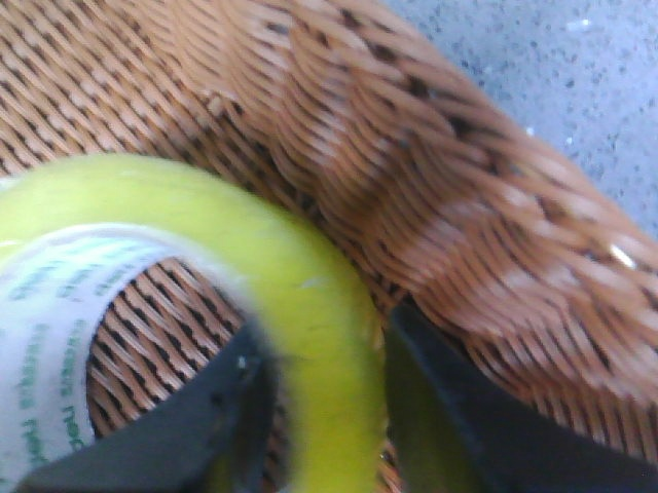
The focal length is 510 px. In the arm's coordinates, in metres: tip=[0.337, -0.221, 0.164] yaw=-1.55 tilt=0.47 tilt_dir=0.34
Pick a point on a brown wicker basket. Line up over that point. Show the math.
Brown wicker basket: pixel (321, 105)
Spot straight below the gripper: (327, 370)
Offset right in the image ~ -0.004 m
Offset up in the image ~ 0.063 m
Image right, in the arm's axes = (cos(yaw), sin(yaw)) = (cos(-1.55), sin(-1.55)) = (0.021, -1.000)
Image up, in the arm's axes = (-sin(yaw), cos(yaw)) = (1.000, 0.021)
Move = offset right * image right + offset up * image up = -0.004 * (0.021, -1.000) + 0.063 * (1.000, 0.021) = (0.063, 0.005) m
New position = tip + move = (0.337, -0.221) + (0.063, 0.005) = (0.400, -0.216) m
Length of the move = sqrt(0.063**2 + 0.005**2) = 0.063 m
Lined up already (within 0.02 m)? 0.063 >= 0.02, so no
